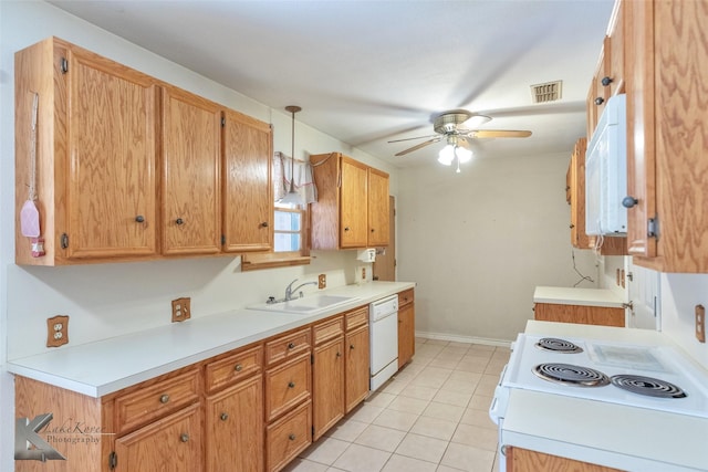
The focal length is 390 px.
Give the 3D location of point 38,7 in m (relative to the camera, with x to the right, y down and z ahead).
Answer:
(-1.35, -0.98, 1.65)

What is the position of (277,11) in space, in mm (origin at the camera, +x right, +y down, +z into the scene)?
(-344, -1006, 1727)

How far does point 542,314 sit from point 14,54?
148 inches

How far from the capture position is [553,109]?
3.07 meters

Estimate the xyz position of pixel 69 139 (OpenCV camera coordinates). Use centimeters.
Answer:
(-109, -37, 148)

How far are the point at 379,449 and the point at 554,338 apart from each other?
1362 mm

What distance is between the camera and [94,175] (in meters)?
1.56

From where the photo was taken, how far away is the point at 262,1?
1.66 metres

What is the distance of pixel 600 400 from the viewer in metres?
1.21

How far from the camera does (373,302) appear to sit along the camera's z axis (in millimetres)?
3346

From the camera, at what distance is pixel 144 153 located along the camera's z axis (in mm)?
1755

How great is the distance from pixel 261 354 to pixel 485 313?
369cm

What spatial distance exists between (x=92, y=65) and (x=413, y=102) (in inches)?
78.5

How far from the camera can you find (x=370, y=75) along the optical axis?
7.92ft

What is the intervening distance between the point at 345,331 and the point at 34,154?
2.13 metres

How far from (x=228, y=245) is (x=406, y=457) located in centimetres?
174

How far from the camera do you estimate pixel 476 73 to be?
7.81ft

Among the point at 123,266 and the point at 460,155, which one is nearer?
the point at 123,266

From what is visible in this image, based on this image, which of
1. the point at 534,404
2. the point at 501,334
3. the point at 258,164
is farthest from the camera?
the point at 501,334

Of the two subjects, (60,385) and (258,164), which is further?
(258,164)

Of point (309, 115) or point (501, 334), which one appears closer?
point (309, 115)

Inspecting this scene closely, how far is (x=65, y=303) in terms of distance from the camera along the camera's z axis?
5.65ft

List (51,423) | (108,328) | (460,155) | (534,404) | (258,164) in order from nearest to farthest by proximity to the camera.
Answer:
(534,404), (51,423), (108,328), (258,164), (460,155)
